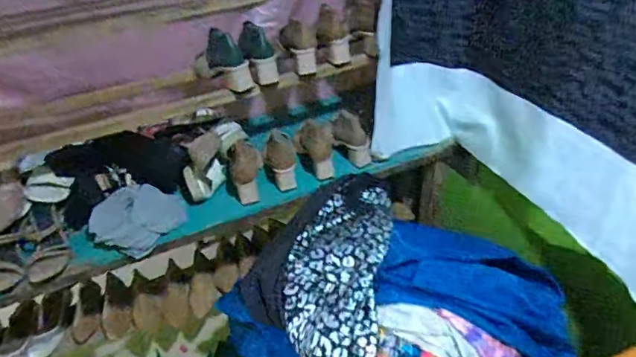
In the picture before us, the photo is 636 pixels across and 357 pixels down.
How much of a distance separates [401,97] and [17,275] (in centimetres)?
99.0

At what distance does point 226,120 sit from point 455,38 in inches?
24.91

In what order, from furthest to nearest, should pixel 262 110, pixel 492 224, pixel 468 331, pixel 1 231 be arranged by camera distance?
pixel 262 110
pixel 492 224
pixel 1 231
pixel 468 331

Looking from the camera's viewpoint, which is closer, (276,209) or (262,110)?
(276,209)

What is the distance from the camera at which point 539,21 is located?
100.1cm

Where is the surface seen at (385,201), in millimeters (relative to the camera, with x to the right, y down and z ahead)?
(187, 63, 1305)

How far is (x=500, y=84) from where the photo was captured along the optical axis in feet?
3.714

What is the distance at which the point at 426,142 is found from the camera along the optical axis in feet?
4.337

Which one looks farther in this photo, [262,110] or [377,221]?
[262,110]

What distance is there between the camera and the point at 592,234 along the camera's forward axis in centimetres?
96.9

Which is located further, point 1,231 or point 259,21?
point 259,21

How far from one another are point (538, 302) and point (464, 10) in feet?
2.284

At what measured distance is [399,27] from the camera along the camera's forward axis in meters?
1.189

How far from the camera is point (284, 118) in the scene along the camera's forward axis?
5.114 ft

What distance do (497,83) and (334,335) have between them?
72.2 centimetres

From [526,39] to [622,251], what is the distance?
0.489 m

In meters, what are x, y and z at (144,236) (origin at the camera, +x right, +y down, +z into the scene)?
(-0.414, 0.139, 1.117)

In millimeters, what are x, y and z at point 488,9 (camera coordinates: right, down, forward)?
(405, -402, 1114)

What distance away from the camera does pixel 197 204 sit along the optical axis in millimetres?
1197

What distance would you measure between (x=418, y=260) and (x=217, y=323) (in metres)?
0.881

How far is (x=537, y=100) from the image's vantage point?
105.2cm

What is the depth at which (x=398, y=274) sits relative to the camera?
0.941 metres

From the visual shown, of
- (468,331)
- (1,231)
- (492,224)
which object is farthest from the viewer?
(492,224)
